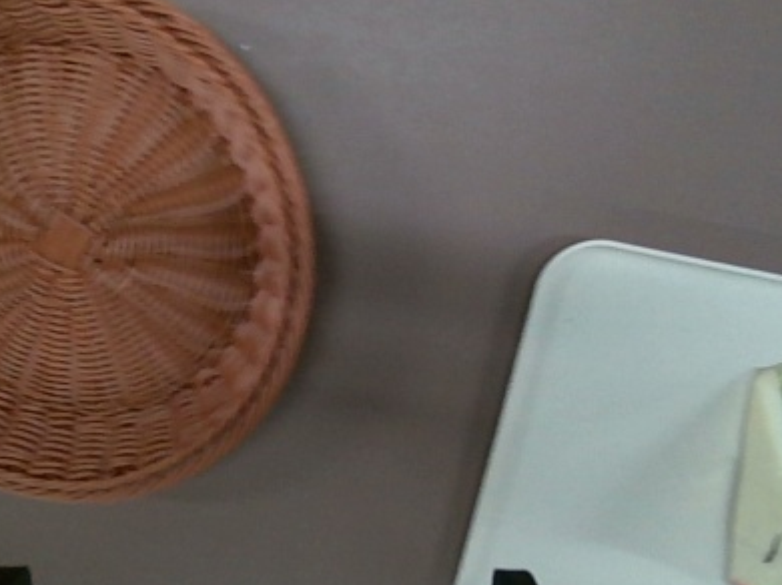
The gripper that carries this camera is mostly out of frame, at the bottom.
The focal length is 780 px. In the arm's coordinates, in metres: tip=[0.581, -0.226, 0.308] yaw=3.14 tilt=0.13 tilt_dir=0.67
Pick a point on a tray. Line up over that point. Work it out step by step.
Tray: at (622, 417)
Where the gripper would land: (354, 291)
Offset right in the image ~ 0.159 m
Offset up in the image ~ -0.076 m
Image right, in the arm's axes = (cos(yaw), sin(yaw)) = (cos(3.14), sin(3.14)) = (-1.000, 0.002)
Image up, in the arm's axes = (-sin(yaw), cos(yaw)) = (-0.002, -1.000)
Move = offset right * image right + offset up * image up = 0.159 * (-1.000, 0.002) + (-0.076) * (-0.002, -1.000) = (-0.159, 0.076) m
Goal = tip + move = (0.581, -0.226) + (-0.159, 0.076) = (0.422, -0.150) m
Length of the move = sqrt((-0.159)**2 + 0.076**2) = 0.176 m
Already lined up (within 0.02 m)? 0.176 >= 0.02, so no
